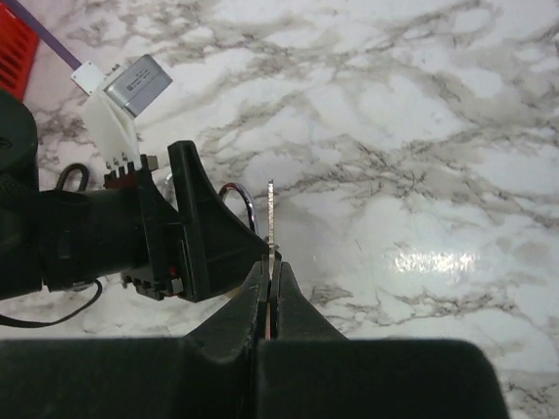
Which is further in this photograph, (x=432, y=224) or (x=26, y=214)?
(x=432, y=224)

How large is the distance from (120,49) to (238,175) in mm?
256

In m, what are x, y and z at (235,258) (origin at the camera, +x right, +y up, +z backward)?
(-0.031, -0.035, -0.271)

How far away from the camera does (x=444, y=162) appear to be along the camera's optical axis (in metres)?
0.372

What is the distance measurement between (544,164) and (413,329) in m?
0.195

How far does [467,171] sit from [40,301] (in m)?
0.499

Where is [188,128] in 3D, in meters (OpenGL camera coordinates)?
(-0.108, 0.095, -0.460)

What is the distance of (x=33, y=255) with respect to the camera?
0.207 metres

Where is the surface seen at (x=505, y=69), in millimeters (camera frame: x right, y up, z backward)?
(225, 140, -377)

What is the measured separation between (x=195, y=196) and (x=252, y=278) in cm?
13.4

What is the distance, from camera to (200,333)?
8.3 centimetres

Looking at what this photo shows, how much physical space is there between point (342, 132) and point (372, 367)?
15.41 inches

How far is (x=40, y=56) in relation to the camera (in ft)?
1.811

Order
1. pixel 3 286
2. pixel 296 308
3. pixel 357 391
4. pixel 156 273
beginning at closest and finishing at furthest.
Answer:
1. pixel 357 391
2. pixel 296 308
3. pixel 3 286
4. pixel 156 273

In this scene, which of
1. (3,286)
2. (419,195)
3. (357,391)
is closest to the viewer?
(357,391)

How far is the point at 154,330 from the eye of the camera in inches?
16.29

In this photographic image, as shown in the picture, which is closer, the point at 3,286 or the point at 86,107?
the point at 3,286

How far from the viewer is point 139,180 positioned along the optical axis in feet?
0.781

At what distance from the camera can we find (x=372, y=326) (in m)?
0.356

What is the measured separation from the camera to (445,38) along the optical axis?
400 mm

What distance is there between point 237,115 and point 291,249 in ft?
0.555

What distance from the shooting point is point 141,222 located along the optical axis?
0.804 ft

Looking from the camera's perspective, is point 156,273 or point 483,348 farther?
point 483,348
